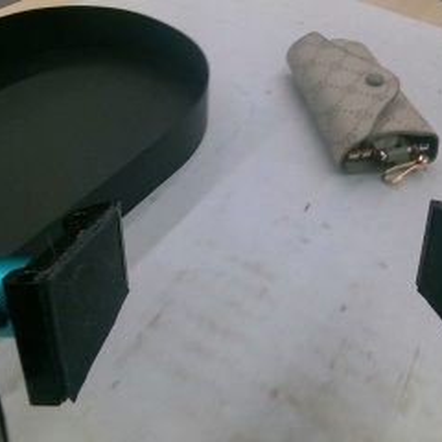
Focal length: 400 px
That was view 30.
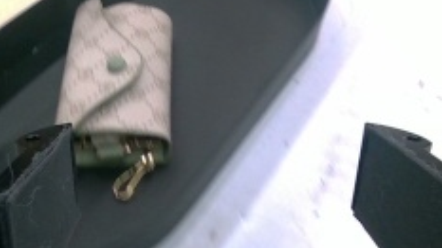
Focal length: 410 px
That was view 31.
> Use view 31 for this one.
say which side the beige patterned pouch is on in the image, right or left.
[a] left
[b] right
a
